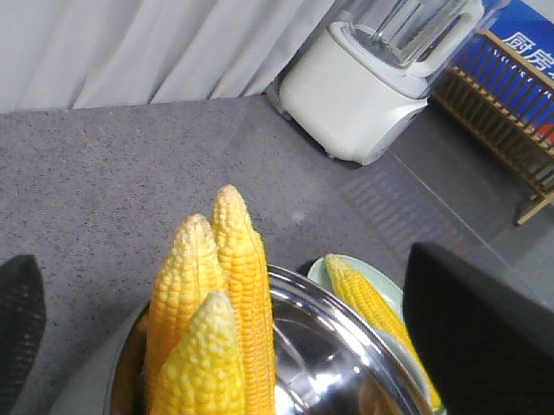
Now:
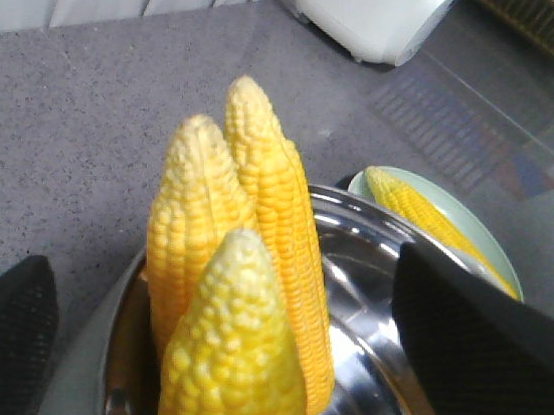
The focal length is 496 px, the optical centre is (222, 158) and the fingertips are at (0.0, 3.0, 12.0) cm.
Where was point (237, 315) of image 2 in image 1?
[210, 344]
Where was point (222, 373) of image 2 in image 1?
[197, 381]
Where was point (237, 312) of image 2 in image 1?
[210, 342]
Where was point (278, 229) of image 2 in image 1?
[242, 298]
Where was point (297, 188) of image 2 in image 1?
[258, 268]
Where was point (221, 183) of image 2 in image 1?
[207, 260]
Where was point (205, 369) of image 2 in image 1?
[187, 378]
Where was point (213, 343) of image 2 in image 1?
[193, 362]
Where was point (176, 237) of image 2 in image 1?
[173, 295]
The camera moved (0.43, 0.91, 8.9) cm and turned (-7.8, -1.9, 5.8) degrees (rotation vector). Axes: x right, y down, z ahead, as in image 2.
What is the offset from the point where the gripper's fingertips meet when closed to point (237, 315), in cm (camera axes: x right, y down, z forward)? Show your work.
In image 1: (210, 344)
Lens distortion: small
Corrected for the turn = (210, 344) rotated by (7.8, 1.9, -5.8) degrees = (241, 270)
Disparity in y = 270 - 315 = -45 px
Pixels from centre = 270 - 158 = 112 px
Depth = (focal length · move down - pixels from centre · move ahead) / disparity = (496 · 0.91 - 112 · 8.9) / (-45) = (451.36 - 996.8) / (-45) = -545.44 / (-45) = 12.1 cm
Right of the camera = (x - centre x) · depth / focal length = (237 - 222) · 12.1 / 496 = 0.4 cm
Down from the camera = (y - centre y) · depth / focal length = (315 - 158) · 12.1 / 496 = 3.8 cm
From the fingertips = (right, down, depth) - fingertips = (0.4, 3.8, 12.1) - (0.0, 3.0, 12.0) = (0.4, 0.8, 0.1) cm
Between the fingers? yes
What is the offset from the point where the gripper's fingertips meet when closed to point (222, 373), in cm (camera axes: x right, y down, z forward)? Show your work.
In image 1: (197, 381)
Lens distortion: small
Corrected for the turn = (197, 381) rotated by (7.8, 1.9, -5.8) degrees = (233, 305)
Disparity in y = 305 - 373 = -68 px
Pixels from centre = 305 - 158 = 147 px
Depth = (focal length · move down - pixels from centre · move ahead) / disparity = (496 · 0.91 - 147 · 8.9) / (-68) = (451.36 - 1308.3) / (-68) = -856.94 / (-68) = 12.6 cm
Right of the camera = (x - centre x) · depth / focal length = (222 - 222) · 12.6 / 496 = 0.0 cm
Down from the camera = (y - centre y) · depth / focal length = (373 - 158) · 12.6 / 496 = 5.5 cm
From the fingertips = (right, down, depth) - fingertips = (0.0, 5.5, 12.6) - (0.0, 3.0, 12.0) = (0.0, 2.5, 0.6) cm
Between the fingers? no
